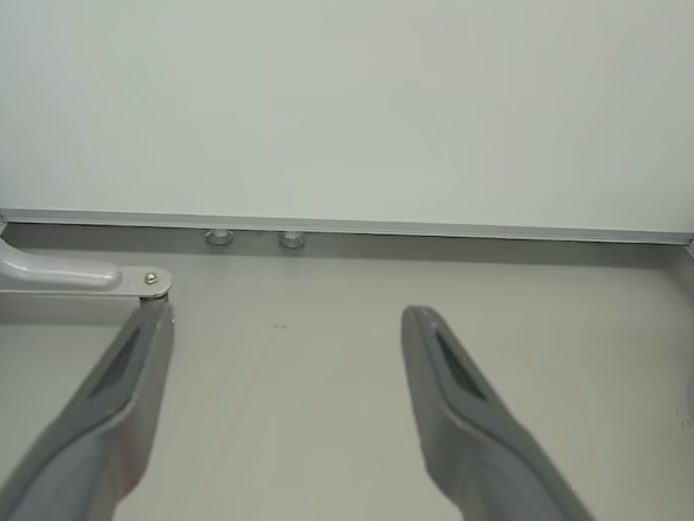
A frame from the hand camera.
(1) Say the depth of pixel (233, 371). (Unit: cm) Round it. Number only.
Solution: 59
(2) depth from camera for pixel (618, 420)
(Unit: cm) Round it. Number only.
Solution: 63
(3) Is pixel (130, 133) set back farther from the camera than pixel (182, 390)? Answer yes or no.
Solution: Yes.
